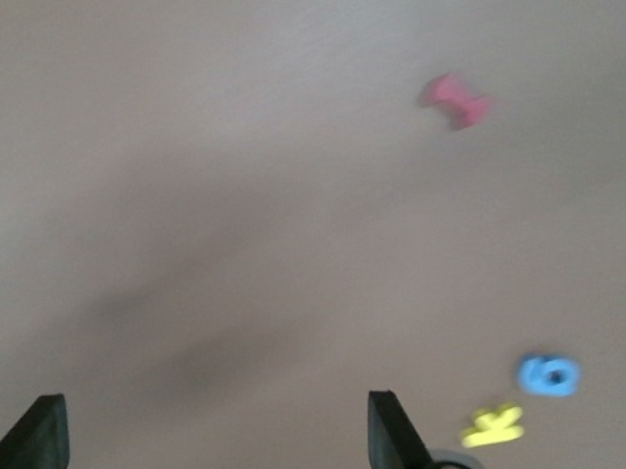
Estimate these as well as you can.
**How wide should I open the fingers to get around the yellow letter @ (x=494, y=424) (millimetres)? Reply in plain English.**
The yellow letter @ (x=494, y=424) is roughly 23 millimetres across.

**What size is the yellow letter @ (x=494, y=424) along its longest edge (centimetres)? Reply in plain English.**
Measured along its longest side, the yellow letter @ (x=494, y=424) is about 4.0 centimetres.

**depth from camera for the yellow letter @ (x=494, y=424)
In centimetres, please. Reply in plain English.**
In this image, the depth of the yellow letter @ (x=494, y=424) is roughly 32.2 centimetres.

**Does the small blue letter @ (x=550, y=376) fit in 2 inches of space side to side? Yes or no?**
yes

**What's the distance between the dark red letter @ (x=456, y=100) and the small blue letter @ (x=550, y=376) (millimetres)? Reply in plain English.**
The small blue letter @ (x=550, y=376) lies at a distance from the dark red letter @ (x=456, y=100) of about 185 millimetres.

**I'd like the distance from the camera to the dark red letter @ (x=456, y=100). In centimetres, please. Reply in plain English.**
In camera coordinates, the dark red letter @ (x=456, y=100) has a depth of 29.2 centimetres.

